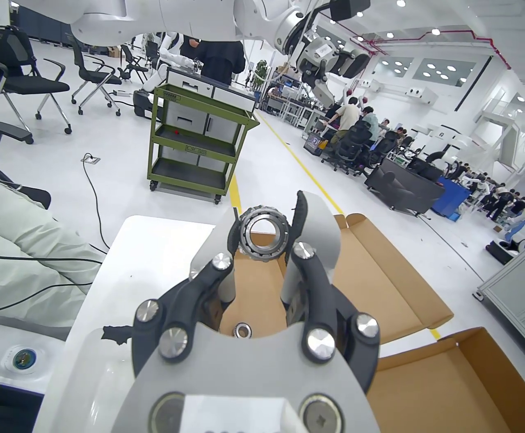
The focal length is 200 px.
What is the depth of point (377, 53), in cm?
575.1
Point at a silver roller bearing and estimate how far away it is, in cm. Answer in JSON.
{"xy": [265, 253], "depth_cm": 12.1}
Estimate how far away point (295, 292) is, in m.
0.088
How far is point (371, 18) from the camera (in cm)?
471.0
